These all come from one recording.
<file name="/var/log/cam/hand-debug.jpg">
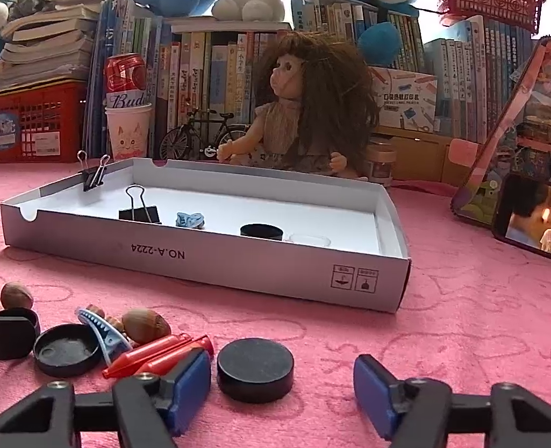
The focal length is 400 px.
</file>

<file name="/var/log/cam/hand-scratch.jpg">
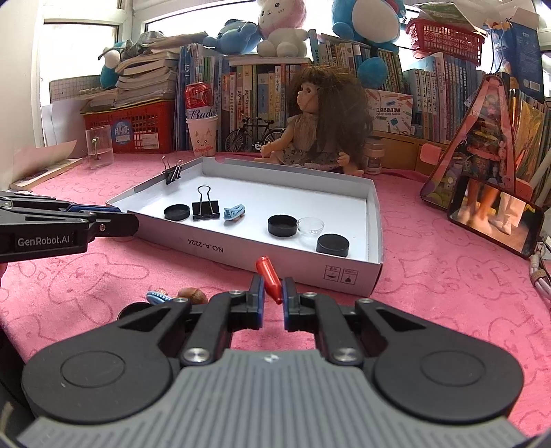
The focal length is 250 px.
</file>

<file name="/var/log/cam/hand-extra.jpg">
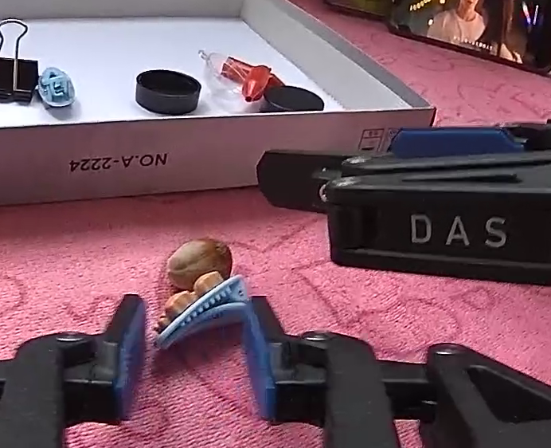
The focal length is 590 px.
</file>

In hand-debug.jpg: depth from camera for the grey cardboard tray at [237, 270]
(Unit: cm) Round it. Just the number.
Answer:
24
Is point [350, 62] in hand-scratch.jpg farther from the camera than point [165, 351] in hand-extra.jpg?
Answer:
yes
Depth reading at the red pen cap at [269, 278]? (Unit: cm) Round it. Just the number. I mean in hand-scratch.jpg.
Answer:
13
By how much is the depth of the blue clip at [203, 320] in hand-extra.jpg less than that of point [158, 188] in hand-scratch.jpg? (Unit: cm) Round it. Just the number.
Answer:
19
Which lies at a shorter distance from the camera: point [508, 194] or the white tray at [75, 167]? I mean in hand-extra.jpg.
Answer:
point [508, 194]
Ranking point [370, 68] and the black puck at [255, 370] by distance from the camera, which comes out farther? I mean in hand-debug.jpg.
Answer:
point [370, 68]
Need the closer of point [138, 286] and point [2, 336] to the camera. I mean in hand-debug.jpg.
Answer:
point [2, 336]
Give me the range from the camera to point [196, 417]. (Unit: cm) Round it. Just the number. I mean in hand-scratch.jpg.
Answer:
4
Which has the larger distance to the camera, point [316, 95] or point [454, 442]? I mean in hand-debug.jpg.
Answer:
point [316, 95]
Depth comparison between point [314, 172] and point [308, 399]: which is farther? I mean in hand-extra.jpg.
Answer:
point [314, 172]
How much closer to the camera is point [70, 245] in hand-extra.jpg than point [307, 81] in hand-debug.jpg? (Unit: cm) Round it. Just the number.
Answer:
31
